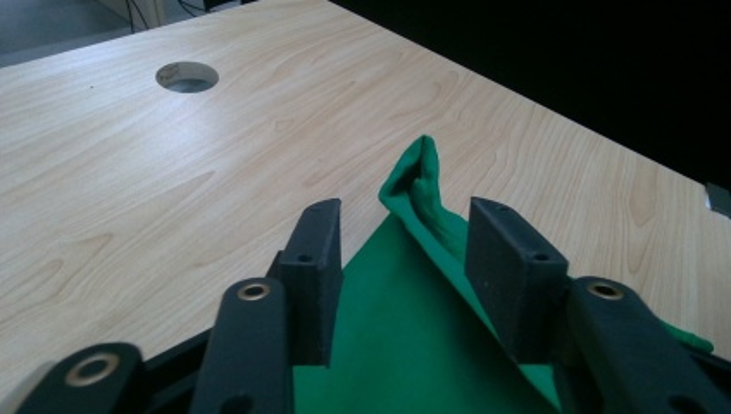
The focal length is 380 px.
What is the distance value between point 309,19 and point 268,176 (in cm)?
26.5

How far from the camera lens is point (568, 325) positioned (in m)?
0.07

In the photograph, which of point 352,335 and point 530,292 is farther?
point 352,335

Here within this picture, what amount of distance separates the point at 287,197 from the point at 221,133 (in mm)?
79

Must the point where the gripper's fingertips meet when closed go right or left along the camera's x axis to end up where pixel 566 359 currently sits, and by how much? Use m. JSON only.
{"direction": "right", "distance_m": 0.028}

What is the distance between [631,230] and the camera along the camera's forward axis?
304mm

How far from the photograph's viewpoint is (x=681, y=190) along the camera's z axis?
14.09 inches

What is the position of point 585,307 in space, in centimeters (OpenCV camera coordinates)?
(3.8, 1.7, 6.4)

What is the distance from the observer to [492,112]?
381 millimetres

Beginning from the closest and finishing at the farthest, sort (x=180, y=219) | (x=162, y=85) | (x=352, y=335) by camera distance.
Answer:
(x=352, y=335), (x=180, y=219), (x=162, y=85)

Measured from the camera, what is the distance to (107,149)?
25.0 cm

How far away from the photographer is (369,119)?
13.04 inches

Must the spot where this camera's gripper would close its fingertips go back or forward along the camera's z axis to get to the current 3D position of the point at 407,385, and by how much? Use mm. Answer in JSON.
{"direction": "forward", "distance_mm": 68}

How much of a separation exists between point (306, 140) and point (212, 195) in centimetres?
8.7

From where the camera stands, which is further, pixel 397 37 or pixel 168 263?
pixel 397 37

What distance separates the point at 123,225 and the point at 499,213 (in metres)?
0.21

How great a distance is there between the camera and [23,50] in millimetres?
1183

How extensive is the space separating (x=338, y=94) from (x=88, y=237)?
0.23 m

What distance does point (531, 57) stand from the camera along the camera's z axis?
46.7 cm

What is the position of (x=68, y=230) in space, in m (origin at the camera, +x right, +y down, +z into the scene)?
(-0.166, 0.013, 0.206)

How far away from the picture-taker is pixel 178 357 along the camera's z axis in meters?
0.07

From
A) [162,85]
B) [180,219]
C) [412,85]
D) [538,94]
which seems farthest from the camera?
[538,94]

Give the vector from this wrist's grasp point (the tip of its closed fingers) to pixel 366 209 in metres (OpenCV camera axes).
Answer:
(-0.009, -0.006, 0.148)

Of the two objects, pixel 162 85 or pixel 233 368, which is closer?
pixel 233 368

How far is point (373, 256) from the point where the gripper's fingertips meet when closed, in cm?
11.3

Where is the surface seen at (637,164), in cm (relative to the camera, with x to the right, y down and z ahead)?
(27.2, -4.3, 37.3)

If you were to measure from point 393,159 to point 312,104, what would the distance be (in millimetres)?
91
